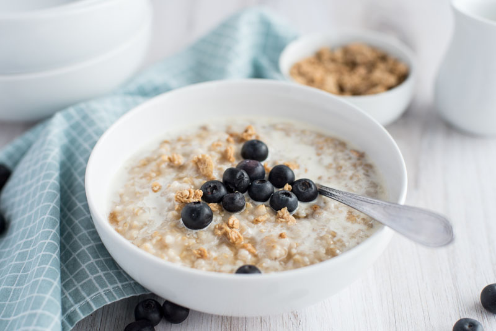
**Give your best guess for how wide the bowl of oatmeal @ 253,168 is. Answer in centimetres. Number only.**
16.0

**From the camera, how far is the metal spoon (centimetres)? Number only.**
34.8

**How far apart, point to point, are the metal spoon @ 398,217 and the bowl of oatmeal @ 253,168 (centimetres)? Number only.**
8.0

